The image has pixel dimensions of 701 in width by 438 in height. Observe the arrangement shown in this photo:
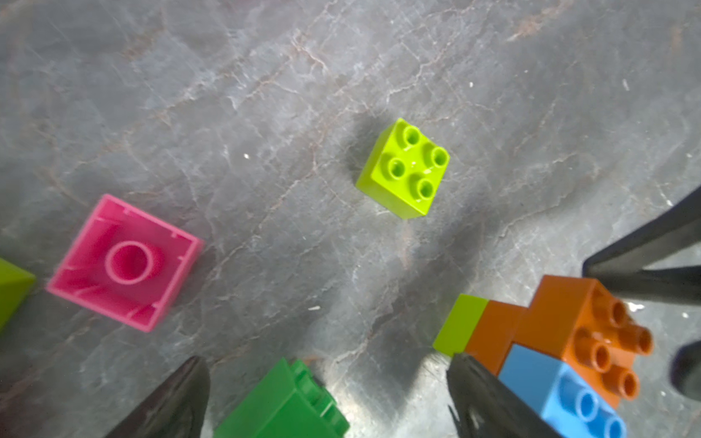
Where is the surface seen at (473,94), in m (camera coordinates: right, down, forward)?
(0.072, -0.069, 0.175)

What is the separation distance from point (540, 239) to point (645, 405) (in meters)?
0.133

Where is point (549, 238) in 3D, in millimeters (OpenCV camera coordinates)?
(123, 11, 188)

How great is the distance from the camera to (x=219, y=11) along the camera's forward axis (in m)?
0.125

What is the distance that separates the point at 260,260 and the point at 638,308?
256 millimetres

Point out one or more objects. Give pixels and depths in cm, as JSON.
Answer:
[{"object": "lime brick", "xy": [406, 169], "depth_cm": 12.6}, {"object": "orange brick", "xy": [574, 327], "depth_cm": 10.6}, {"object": "blue brick", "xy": [559, 393], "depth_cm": 10.0}, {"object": "green brick", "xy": [284, 418], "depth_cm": 9.3}, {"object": "upside-down pink brick", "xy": [126, 261], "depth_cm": 9.2}]

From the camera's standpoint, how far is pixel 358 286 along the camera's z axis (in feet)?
0.456

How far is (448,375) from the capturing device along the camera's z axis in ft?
0.342

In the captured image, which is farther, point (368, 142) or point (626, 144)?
point (626, 144)

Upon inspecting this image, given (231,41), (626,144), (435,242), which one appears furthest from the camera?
(626,144)

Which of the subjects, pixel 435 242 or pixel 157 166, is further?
pixel 435 242

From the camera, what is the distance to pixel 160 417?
0.068 m

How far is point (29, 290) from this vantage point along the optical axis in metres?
0.092

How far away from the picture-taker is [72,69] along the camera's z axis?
102 millimetres

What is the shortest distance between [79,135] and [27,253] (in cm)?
4.5

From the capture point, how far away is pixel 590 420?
98mm

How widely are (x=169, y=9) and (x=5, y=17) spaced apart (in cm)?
5.7

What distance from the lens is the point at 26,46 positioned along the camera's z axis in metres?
0.097
